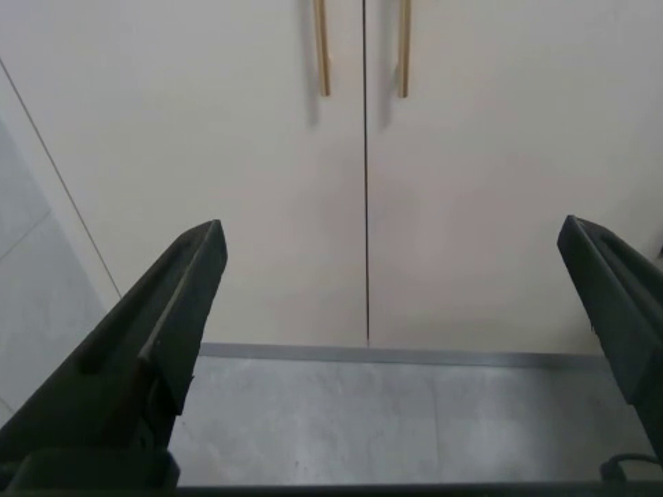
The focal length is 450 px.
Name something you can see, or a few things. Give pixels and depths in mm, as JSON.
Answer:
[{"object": "cabinet doors", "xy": [475, 207], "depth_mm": 547}]

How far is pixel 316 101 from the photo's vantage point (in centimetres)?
47.9

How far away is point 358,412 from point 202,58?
602 mm

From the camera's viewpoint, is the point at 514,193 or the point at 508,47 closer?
the point at 508,47

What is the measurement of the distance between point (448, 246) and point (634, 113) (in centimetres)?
25.2

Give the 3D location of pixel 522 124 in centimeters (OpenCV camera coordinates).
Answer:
(20.1, -13.1, 47.1)

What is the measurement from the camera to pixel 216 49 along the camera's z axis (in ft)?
1.489

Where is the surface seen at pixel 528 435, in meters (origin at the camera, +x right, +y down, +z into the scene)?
(0.326, 0.311, 0.734)

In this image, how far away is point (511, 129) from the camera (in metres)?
0.476

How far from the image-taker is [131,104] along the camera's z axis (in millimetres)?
502

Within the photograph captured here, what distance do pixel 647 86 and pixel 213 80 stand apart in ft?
1.422

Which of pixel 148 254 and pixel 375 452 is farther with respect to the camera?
pixel 375 452

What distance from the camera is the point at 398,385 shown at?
2.702ft

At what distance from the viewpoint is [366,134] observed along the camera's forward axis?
497mm

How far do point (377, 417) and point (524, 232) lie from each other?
414mm

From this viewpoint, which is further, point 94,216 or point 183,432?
point 183,432

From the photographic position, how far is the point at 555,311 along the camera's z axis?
2.126 ft

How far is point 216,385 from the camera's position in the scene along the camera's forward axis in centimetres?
84.8
